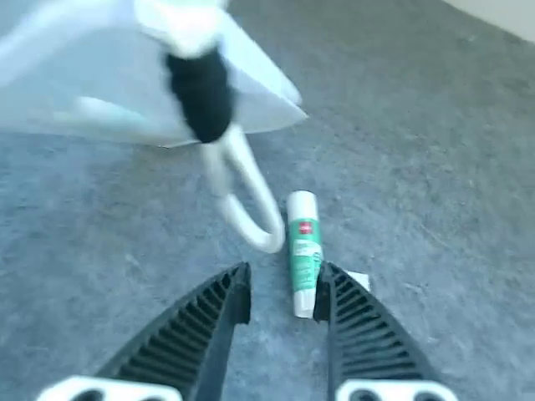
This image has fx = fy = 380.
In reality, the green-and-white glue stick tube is 0.02 m wide.
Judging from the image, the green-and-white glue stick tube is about 0.08 m long.
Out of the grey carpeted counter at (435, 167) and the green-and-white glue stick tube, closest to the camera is the green-and-white glue stick tube.
